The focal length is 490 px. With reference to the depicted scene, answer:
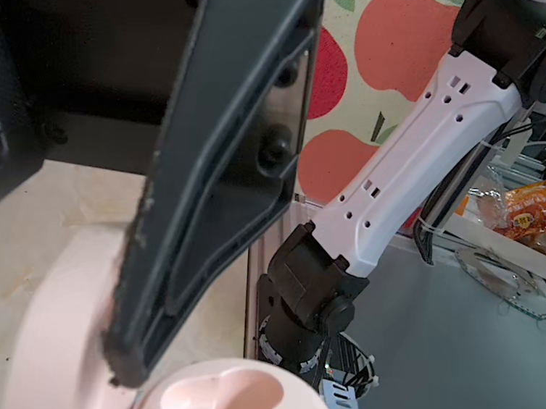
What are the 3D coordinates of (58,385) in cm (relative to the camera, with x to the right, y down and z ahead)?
(-2.8, 2.2, 6.1)

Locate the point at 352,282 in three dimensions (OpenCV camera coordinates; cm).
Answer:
(7.1, 6.9, 45.7)

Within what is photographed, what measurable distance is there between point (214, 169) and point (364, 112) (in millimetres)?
683

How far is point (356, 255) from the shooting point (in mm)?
440

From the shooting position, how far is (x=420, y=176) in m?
0.422

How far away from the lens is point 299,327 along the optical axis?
491 millimetres

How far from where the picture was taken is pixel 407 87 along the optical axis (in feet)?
2.370

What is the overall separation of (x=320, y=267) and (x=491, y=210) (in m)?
0.537

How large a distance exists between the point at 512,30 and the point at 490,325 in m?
0.477

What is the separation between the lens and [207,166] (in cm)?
8.2

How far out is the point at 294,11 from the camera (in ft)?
0.300

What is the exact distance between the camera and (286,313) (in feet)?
1.636

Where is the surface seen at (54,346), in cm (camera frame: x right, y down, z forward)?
(-3.0, 1.8, 6.3)

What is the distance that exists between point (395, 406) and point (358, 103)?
0.396 meters

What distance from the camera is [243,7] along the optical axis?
90 mm

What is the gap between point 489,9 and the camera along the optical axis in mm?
385
